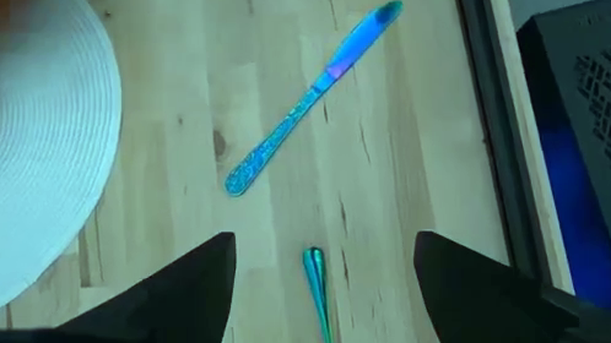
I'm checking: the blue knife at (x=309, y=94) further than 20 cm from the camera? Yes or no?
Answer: Yes.
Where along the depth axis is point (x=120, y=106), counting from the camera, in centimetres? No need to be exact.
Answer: 35
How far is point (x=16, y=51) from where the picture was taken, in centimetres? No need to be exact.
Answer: 37
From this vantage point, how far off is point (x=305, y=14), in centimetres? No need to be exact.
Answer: 36
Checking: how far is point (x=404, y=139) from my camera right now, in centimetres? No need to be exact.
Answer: 34
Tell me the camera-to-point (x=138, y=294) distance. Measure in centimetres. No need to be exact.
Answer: 7
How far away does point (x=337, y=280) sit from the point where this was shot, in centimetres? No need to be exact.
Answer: 32
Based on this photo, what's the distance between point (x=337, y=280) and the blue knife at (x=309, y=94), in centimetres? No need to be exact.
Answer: 16
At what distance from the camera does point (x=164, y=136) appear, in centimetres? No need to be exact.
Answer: 35
